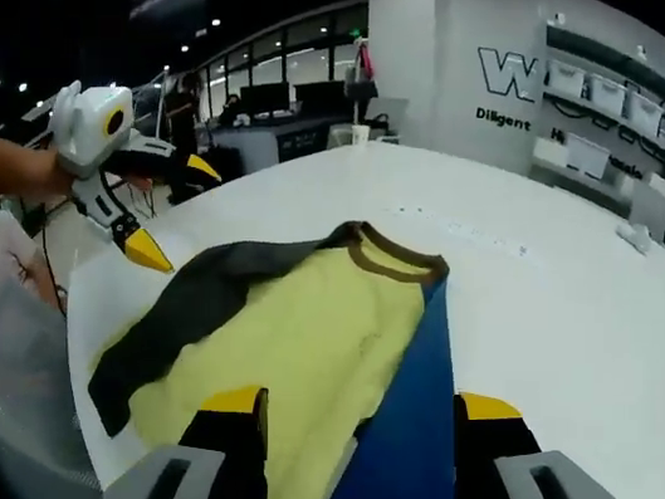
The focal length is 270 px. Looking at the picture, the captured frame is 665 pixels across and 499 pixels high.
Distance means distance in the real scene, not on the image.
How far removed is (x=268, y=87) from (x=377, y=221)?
279.3 cm

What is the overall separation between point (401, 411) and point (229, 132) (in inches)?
109.95

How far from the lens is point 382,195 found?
1.778ft

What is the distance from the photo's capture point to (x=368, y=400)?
0.177 meters

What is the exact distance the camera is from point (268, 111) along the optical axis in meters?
2.630

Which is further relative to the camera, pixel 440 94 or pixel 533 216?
pixel 440 94

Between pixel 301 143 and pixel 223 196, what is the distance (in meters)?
1.856

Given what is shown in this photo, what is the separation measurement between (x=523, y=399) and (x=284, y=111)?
10.570 ft

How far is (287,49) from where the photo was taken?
11.564ft

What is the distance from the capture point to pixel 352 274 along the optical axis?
12.60 inches

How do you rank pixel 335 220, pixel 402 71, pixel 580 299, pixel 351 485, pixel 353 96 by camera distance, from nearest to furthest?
pixel 351 485 < pixel 580 299 < pixel 335 220 < pixel 402 71 < pixel 353 96

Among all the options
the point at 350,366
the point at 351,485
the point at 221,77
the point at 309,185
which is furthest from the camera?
the point at 221,77

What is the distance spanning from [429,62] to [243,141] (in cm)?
186.5

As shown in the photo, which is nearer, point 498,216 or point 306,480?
point 306,480

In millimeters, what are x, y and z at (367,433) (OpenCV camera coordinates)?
(23, 133, 158)

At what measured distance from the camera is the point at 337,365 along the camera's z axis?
21.5cm

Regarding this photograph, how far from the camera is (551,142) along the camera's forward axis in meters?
1.286

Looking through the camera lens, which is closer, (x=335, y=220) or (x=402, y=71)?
(x=335, y=220)

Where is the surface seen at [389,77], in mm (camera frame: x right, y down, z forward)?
(500, -1688, 2150)

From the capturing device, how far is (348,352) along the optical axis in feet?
0.742

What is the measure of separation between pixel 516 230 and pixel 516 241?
47 millimetres

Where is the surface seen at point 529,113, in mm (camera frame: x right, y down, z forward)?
(1701, -1275, 1656)

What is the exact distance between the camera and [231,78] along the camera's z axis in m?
4.616
